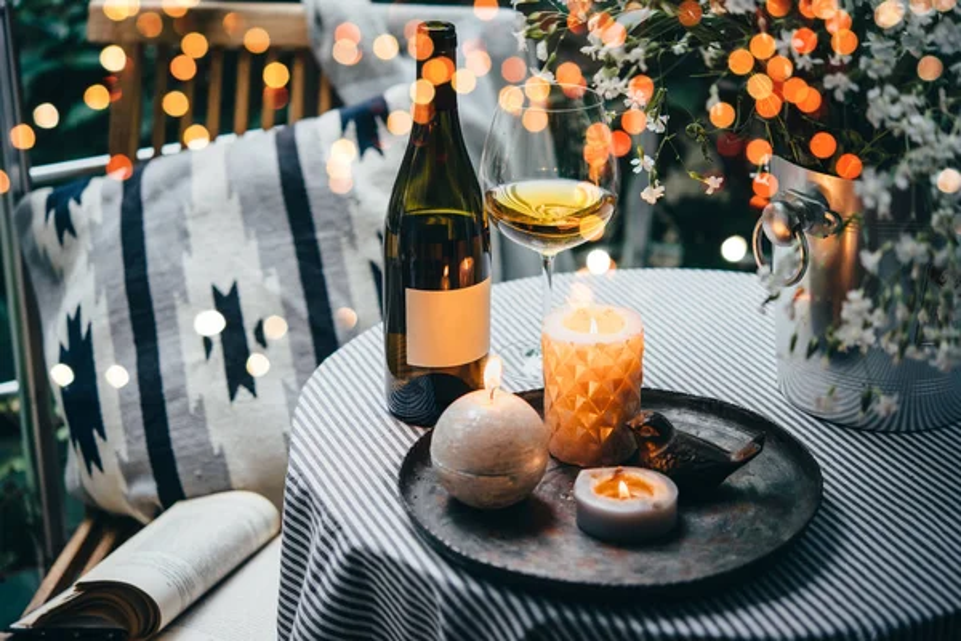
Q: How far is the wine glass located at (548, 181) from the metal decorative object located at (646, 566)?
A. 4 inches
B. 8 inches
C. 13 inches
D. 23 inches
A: C
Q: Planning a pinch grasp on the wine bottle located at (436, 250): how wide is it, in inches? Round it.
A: 3 inches.
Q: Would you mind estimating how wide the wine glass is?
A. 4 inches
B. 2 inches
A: A
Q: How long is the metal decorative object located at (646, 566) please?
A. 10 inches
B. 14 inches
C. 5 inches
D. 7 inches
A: A
